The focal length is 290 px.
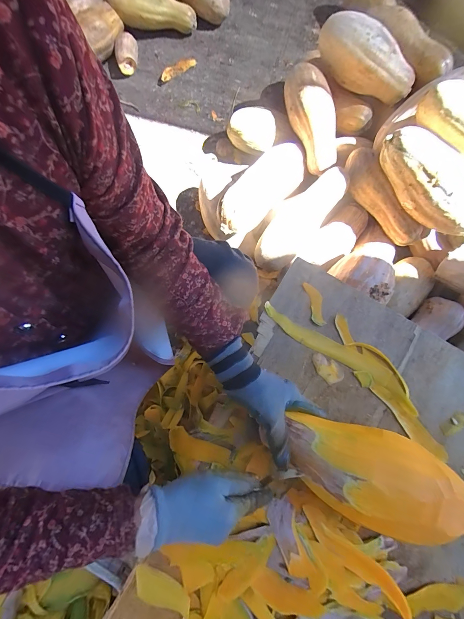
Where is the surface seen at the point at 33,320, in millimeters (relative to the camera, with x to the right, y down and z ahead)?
(-145, 8, 213)

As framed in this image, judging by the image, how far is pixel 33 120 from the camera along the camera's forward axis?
0.508ft

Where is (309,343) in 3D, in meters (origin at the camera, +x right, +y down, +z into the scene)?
(0.127, 0.055, 0.470)

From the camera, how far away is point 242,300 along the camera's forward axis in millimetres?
448

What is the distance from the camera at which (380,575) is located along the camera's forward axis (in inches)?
11.41

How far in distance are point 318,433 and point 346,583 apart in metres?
0.214

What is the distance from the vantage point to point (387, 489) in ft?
1.056

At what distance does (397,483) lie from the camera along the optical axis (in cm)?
32.4

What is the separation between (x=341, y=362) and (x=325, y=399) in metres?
0.063

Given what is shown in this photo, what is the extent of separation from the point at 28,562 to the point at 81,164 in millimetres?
338

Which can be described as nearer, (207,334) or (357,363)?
(207,334)

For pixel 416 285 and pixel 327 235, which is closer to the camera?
pixel 416 285

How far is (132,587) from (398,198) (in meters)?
0.869

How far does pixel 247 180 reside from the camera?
2.815ft

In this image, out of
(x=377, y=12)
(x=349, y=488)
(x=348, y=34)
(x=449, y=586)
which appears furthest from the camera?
(x=377, y=12)

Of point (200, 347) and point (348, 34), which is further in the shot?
point (348, 34)

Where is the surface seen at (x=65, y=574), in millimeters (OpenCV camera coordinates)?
(-315, 500, 565)

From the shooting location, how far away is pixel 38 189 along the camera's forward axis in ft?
0.575

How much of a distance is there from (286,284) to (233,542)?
15.12 inches

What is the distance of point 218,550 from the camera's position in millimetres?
412

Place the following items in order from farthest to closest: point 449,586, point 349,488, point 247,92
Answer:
point 247,92 > point 449,586 > point 349,488

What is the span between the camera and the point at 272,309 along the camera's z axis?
0.480 metres

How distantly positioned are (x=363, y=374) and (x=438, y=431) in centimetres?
14.0
